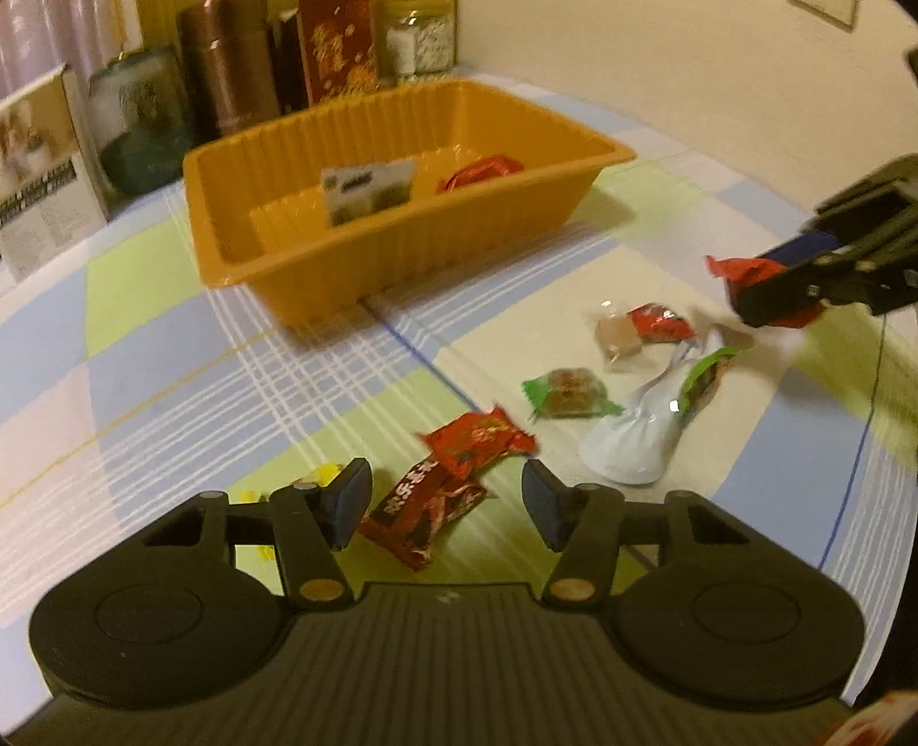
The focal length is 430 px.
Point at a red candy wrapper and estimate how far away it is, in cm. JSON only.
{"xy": [476, 439], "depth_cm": 16.8}
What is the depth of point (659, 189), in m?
0.35
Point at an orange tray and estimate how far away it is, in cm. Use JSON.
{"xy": [263, 231], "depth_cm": 29.6}
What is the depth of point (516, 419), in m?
0.20
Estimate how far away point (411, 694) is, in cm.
4.0
